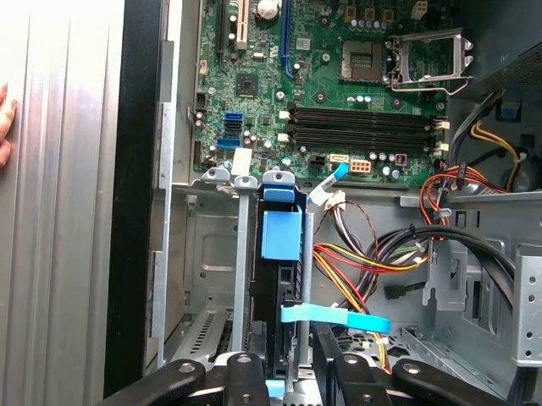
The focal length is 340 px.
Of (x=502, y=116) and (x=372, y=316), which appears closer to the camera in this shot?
(x=372, y=316)

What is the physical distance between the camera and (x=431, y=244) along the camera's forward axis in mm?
282

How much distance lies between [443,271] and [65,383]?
0.38 metres

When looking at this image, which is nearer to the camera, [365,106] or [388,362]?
[388,362]

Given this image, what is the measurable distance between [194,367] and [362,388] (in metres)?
0.05

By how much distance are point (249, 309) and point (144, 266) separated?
6.2 cm

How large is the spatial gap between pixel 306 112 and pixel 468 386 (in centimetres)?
26.5

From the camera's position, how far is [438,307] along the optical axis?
0.28 m

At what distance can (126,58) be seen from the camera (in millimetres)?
164

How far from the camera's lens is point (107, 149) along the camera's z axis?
338 mm

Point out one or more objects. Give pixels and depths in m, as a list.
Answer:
- disk (279, 236): 0.182 m

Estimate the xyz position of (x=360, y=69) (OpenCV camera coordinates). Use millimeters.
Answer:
(87, -134, 325)

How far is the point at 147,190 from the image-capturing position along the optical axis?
16.4 centimetres

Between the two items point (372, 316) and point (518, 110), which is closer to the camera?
point (372, 316)

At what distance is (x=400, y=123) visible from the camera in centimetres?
32.1

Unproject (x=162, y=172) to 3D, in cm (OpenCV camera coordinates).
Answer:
(-5.6, -1.8, 17.1)

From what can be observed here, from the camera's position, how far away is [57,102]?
1.101 ft

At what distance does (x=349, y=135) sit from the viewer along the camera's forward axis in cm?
32.0
